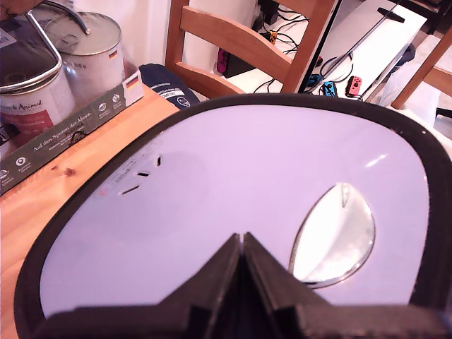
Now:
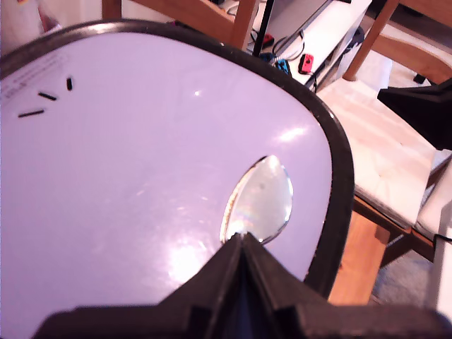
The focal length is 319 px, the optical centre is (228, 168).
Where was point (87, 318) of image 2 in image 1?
on the gripper
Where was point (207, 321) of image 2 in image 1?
on the gripper
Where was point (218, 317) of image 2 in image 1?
on the gripper
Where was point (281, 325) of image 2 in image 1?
on the gripper
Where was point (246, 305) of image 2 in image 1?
on the gripper
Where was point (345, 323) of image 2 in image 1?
on the gripper
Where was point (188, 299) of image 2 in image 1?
on the gripper
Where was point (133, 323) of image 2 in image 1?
on the gripper
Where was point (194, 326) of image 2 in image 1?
on the gripper
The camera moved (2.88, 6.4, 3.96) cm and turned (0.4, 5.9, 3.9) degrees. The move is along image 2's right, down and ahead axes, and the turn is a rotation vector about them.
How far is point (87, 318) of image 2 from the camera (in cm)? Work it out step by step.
Same point in image 1: it moves with the camera, so can't triangulate
Estimated depth ≈ 5.6 cm
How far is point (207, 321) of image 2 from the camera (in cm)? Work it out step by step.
Same point in image 1: it moves with the camera, so can't triangulate
Estimated depth ≈ 7.0 cm
